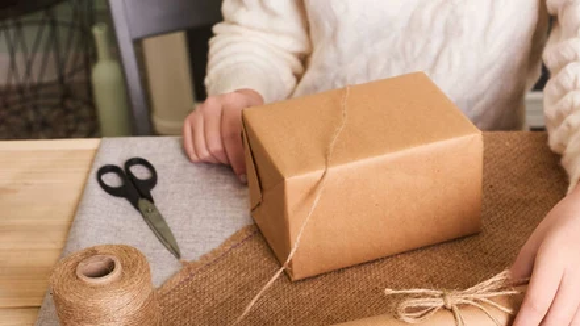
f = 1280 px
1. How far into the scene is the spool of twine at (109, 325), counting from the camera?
approximately 100.7 cm
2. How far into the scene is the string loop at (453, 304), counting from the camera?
approximately 105.6 cm
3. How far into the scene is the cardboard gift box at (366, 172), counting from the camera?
approximately 112.9 cm
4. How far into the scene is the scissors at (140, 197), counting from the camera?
approximately 128.0 cm
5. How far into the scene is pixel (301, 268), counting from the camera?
approximately 117.4 cm
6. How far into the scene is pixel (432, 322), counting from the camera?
approximately 105.0 cm
